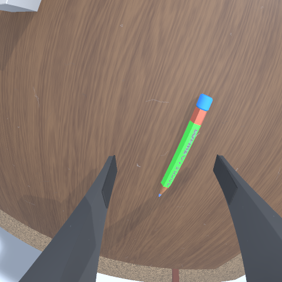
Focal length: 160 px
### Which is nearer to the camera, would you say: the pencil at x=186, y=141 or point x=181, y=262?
the pencil at x=186, y=141

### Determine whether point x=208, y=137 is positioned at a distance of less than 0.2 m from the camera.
yes

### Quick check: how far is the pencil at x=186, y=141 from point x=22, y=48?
0.162 m

